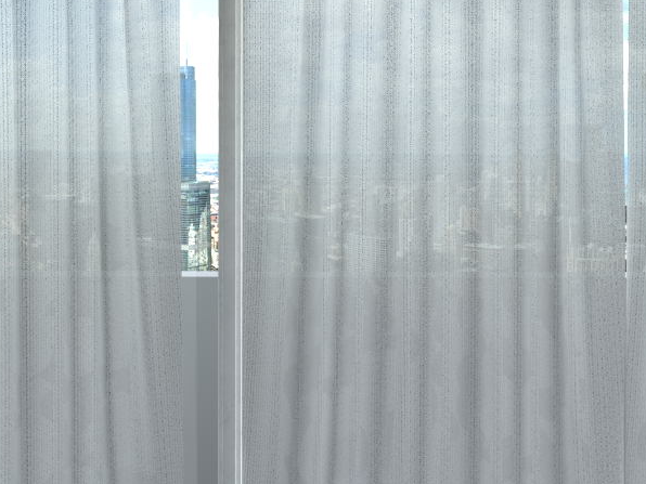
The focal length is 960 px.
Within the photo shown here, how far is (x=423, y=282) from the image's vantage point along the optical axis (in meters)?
2.75

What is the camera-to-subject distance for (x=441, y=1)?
2.76 m

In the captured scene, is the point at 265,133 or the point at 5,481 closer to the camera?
the point at 265,133

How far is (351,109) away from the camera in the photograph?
275 centimetres

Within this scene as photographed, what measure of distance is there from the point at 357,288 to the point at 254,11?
85cm

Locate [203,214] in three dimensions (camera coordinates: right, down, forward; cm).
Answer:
(-36, -8, 295)

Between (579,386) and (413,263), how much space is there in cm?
61

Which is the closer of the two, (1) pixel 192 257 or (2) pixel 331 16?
(2) pixel 331 16

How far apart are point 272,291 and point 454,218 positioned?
572 mm

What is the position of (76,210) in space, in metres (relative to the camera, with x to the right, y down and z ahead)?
(-0.71, -0.09, 2.85)

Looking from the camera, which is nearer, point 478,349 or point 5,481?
point 478,349

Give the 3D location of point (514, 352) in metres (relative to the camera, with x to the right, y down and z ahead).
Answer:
(0.55, 0.32, 2.75)

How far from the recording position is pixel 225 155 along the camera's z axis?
9.51ft

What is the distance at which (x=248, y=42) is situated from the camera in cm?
276

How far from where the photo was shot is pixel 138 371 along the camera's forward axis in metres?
2.90

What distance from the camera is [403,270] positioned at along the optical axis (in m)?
2.79

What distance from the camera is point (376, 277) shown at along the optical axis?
9.01ft

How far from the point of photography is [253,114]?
2.77 metres

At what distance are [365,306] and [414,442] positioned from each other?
1.37 feet

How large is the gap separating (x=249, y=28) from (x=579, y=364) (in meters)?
1.37

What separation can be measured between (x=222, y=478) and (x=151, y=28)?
136cm
